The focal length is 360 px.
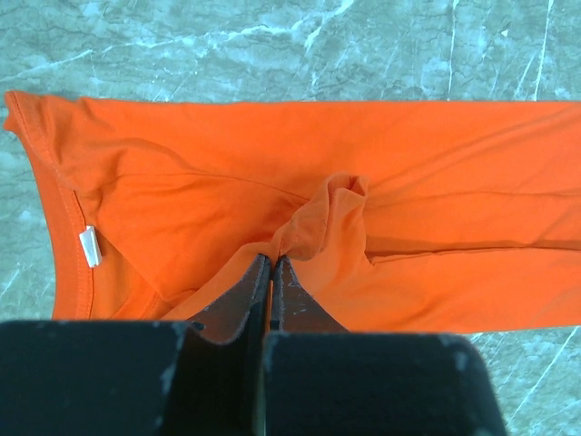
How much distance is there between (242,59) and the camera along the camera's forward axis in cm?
28.8

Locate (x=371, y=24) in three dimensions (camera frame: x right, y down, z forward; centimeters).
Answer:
(7.1, -16.9, 30.4)

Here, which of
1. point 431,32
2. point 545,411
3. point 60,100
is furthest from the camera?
point 545,411

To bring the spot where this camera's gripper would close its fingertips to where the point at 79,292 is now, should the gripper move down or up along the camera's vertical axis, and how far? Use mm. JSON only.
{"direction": "down", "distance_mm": 41}

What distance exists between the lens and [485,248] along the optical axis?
359 mm

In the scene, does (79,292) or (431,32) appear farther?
(431,32)

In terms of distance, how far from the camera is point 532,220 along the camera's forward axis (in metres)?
0.365

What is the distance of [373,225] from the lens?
331 millimetres

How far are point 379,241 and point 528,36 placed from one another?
0.796 ft

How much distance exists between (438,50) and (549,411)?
428mm

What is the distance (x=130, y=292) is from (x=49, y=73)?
180mm

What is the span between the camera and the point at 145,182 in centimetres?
27.7

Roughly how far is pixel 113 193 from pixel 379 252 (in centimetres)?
23.6

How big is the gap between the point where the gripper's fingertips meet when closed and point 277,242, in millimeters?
14

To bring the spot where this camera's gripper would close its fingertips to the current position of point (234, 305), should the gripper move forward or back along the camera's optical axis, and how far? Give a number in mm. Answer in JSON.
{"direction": "back", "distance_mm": 59}

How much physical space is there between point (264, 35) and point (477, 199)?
0.250 meters

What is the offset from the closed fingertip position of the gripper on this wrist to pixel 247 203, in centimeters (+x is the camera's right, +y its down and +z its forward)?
(-2.9, -3.2, 14.7)

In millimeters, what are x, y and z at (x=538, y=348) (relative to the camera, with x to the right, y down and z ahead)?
(283, 145, 398)

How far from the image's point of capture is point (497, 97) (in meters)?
0.339

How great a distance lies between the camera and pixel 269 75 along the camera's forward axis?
29.4cm

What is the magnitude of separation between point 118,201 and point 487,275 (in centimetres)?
35.3

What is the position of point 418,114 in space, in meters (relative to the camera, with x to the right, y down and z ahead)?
(0.116, -0.095, 0.319)

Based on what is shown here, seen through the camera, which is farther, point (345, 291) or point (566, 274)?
point (566, 274)

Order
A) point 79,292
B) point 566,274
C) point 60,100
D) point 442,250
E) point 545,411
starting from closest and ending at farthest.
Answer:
point 60,100, point 79,292, point 442,250, point 566,274, point 545,411

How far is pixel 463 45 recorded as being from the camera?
0.324 m

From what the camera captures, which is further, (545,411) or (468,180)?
(545,411)

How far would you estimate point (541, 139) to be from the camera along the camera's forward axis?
34.4 centimetres
